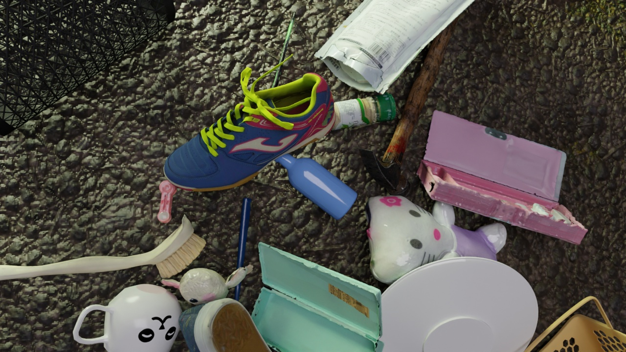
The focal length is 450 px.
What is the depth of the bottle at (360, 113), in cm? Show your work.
Edges: (335, 117), (395, 106)
Actual size ≈ 8.9 cm
Apparent size = √((395 - 335)² + (117 - 106)²) = 61 px
Distance = focal length · actual size / apparent size = 450 · 8.9 / 61 = 65.7 cm
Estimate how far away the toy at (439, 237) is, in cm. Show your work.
Edges: (366, 234), (506, 234)
Actual size ≈ 19.3 cm
Apparent size = 506 - 366 = 140 px
Distance = focal length · actual size / apparent size = 450 · 19.3 / 140 = 62.0 cm
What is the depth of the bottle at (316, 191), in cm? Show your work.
Edges: (279, 157), (348, 211)
Actual size ≈ 12.2 cm
Apparent size = √((348 - 279)² + (211 - 157)²) = 88 px
Distance = focal length · actual size / apparent size = 450 · 12.2 / 88 = 62.4 cm
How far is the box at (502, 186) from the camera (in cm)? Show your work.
Edges: (417, 173), (586, 229)
Actual size ≈ 26.5 cm
Apparent size = √((586 - 417)² + (229 - 173)²) = 178 px
Distance = focal length · actual size / apparent size = 450 · 26.5 / 178 = 67.0 cm
